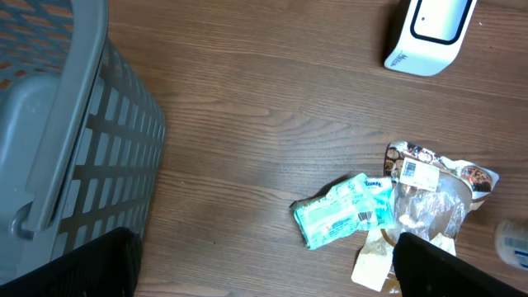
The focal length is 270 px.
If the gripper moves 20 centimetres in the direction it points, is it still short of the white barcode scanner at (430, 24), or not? yep
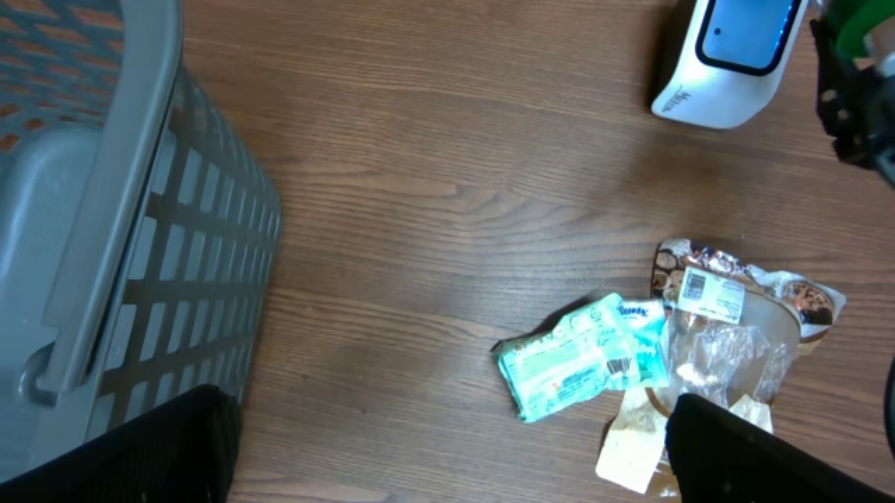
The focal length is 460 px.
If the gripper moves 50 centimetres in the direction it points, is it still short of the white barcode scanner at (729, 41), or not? nope
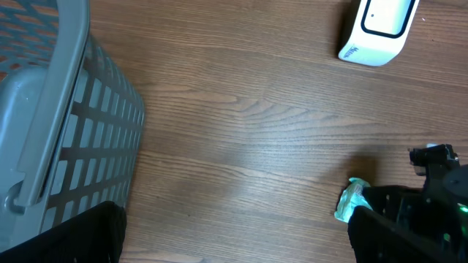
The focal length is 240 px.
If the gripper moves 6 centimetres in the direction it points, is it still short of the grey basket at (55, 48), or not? yep
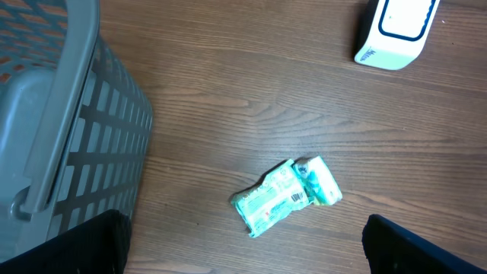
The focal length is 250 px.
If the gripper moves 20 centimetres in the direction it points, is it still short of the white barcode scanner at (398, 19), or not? yep
